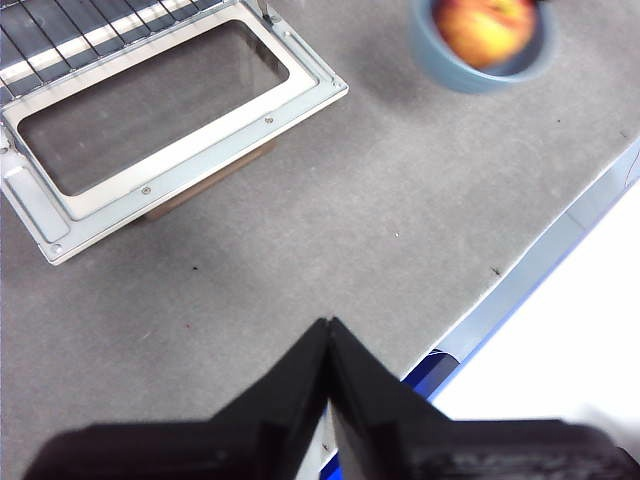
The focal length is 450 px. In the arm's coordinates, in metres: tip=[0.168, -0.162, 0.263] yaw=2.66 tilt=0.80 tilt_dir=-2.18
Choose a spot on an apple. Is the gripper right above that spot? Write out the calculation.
Apple: at (485, 32)
Spot straight below the gripper: (288, 417)
Offset right in the picture ~ 0.150 m
Offset up in the picture ~ 0.293 m
Picture right, in the arm's axes = (cos(yaw), sin(yaw)) = (cos(2.66), sin(2.66)) = (-0.886, 0.463)
Picture up, in the arm's axes = (-sin(yaw), cos(yaw)) = (-0.463, -0.886)
Move = offset right * picture right + offset up * picture up = 0.150 * (-0.886, 0.463) + 0.293 * (-0.463, -0.886) = (-0.269, -0.190) m
Goal = tip + move = (0.168, -0.162) + (-0.269, -0.190) = (-0.101, -0.352) m
Distance to move = sqrt((-0.269)**2 + (-0.190)**2) = 0.329 m
Lined up (within 0.02 m)? 0.329 >= 0.02, so no
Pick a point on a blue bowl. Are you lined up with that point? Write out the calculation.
Blue bowl: at (441, 64)
Spot straight below the gripper: (288, 417)
Offset right in the picture ~ 0.115 m
Offset up in the picture ~ 0.271 m
Picture right, in the arm's axes = (cos(yaw), sin(yaw)) = (cos(2.66), sin(2.66)) = (-0.886, 0.463)
Picture up, in the arm's axes = (-sin(yaw), cos(yaw)) = (-0.463, -0.886)
Move = offset right * picture right + offset up * picture up = 0.115 * (-0.886, 0.463) + 0.271 * (-0.463, -0.886) = (-0.227, -0.187) m
Goal = tip + move = (0.168, -0.162) + (-0.227, -0.187) = (-0.059, -0.349) m
Distance to move = sqrt((-0.227)**2 + (-0.187)**2) = 0.294 m
Lined up (within 0.02 m)? 0.294 >= 0.02, so no
